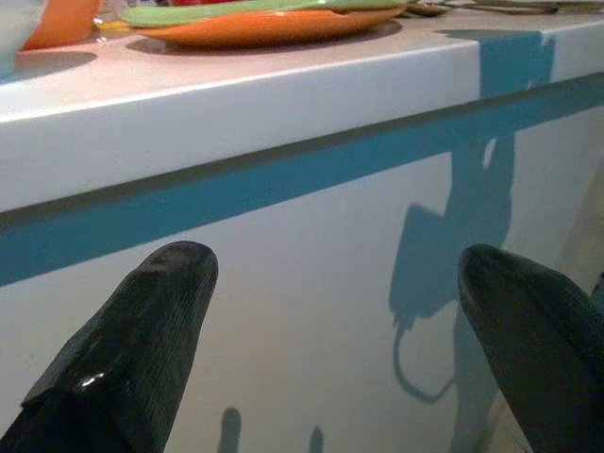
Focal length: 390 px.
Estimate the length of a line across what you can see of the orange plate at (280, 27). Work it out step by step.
Real span ≈ 15.3 cm
Endpoints: (151, 36), (387, 20)
Span in pixels = √((387 - 151)² + (36 - 20)²) = 237 px
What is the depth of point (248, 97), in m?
0.174
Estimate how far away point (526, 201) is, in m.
0.362
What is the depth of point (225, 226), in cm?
22.3
